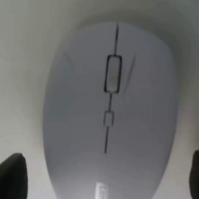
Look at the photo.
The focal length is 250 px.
- Tell me the horizontal and vertical moves to align the end effector with the scroll wheel at x=113, y=74. Answer in cm. Reply in plain English.
- Approximately 0.3 cm right and 4.4 cm up.
- What's the camera's distance to the scroll wheel at x=113, y=74, in cm? Reply in plain English.
- Roughly 11.1 cm.
